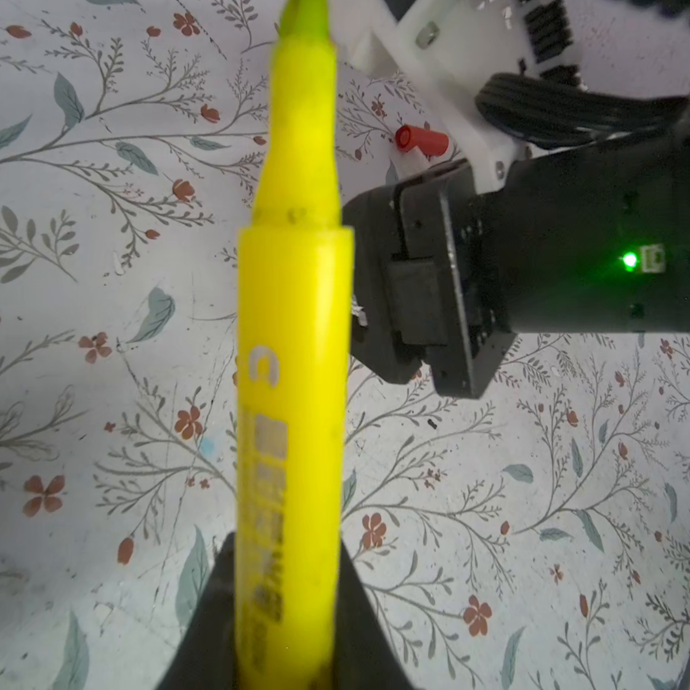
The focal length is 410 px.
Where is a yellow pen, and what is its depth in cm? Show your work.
Location: (290, 360)
Endpoints: (238, 332), (348, 333)
Size in pixels = √((348 − 238)² + (333 − 332)²) = 110 px
True size ≈ 1.4 cm
Depth = focal length × true size / size in pixels = 410 × 1.4 / 110 = 5.2 cm
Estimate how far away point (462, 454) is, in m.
0.244
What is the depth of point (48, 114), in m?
0.197
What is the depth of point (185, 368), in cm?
18.9
